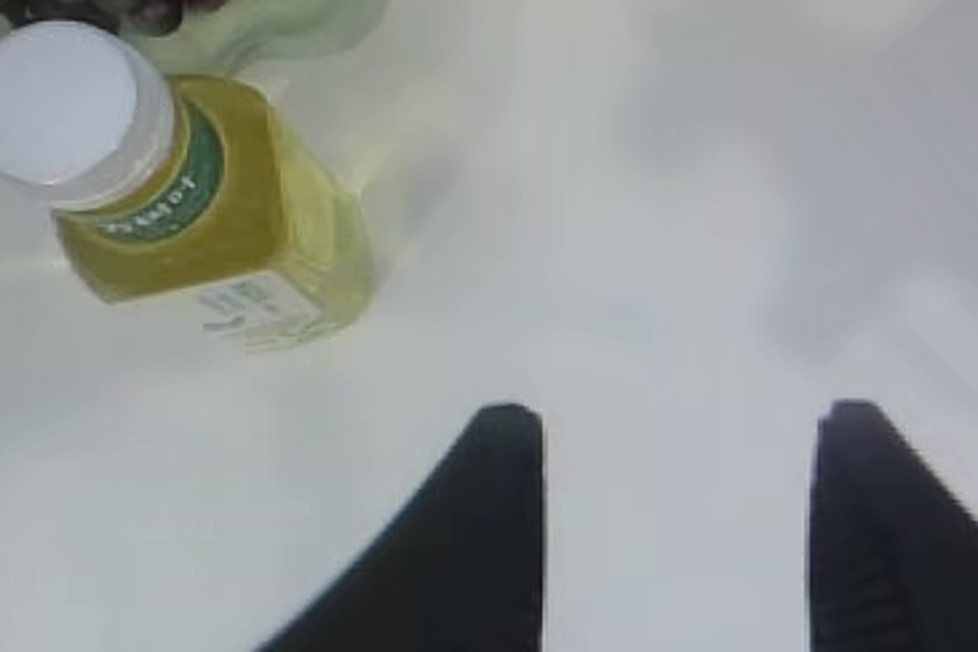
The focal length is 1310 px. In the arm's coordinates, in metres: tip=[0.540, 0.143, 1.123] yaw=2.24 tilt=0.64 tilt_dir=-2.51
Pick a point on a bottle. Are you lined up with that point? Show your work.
Bottle: at (180, 191)
Where the gripper would land if lowered straight down: (635, 507)
Offset right in the image ≈ -0.115 m
Offset up in the image ≈ 0.074 m
Image right, in the arm's axes = (cos(yaw), sin(yaw)) = (cos(2.24), sin(2.24)) = (-0.620, 0.784)
Image up, in the arm's axes = (-sin(yaw), cos(yaw)) = (-0.784, -0.620)
Move = offset right * image right + offset up * image up = -0.115 * (-0.620, 0.784) + 0.074 * (-0.784, -0.620) = (0.013, -0.136) m
New position = tip + move = (0.540, 0.143) + (0.013, -0.136) = (0.553, 0.007) m
Length of the move = sqrt(0.013^2 + (-0.136)^2) = 0.137 m
Lined up (within 0.02 m)? 0.137 >= 0.02, so no
